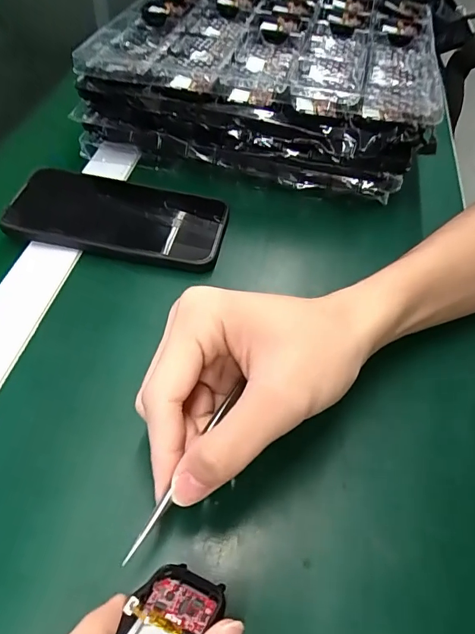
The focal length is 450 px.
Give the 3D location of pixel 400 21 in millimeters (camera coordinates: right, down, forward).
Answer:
(156, -282, 433)

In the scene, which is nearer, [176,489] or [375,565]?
[176,489]

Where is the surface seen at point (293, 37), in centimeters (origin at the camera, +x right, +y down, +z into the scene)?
(5.0, -24.7, 40.2)

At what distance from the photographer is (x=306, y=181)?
1.257 ft

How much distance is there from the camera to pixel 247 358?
20.8 centimetres

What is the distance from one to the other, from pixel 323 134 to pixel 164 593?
1.047 ft

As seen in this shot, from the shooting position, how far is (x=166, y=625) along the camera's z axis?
0.609ft

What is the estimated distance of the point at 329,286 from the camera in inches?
17.50

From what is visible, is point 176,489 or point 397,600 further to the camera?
point 397,600

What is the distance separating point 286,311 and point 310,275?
0.725 feet

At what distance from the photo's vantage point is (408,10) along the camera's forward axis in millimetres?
452

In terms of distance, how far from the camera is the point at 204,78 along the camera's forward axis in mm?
359

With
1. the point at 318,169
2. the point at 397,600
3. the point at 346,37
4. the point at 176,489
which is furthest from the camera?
the point at 346,37

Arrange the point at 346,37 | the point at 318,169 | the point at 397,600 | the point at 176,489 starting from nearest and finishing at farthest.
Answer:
the point at 176,489 → the point at 397,600 → the point at 318,169 → the point at 346,37

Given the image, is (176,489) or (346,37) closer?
(176,489)

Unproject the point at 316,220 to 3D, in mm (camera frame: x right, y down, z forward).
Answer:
(70, -84, 396)

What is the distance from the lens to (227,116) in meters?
0.351

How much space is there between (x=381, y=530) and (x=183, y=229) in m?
0.326

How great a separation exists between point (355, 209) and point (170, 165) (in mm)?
168

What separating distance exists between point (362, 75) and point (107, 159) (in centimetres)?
23.0

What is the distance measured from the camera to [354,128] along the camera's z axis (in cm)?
34.3

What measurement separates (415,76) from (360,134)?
0.287 ft

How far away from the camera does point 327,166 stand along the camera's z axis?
36.2cm
